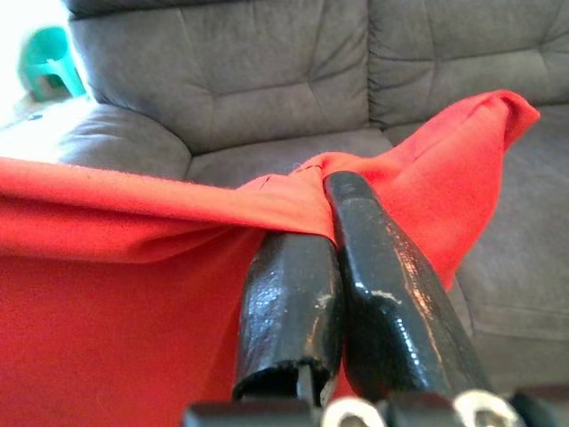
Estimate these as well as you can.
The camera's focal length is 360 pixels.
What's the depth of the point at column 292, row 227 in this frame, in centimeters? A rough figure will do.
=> 7 centimeters
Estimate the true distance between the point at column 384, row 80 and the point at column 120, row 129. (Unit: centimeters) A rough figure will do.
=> 60 centimeters
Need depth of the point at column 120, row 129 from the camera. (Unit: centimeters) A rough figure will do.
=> 76 centimeters
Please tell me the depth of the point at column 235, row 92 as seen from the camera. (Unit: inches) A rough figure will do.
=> 32 inches
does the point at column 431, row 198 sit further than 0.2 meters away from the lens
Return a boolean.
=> false
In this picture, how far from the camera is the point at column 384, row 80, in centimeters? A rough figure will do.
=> 83 centimeters
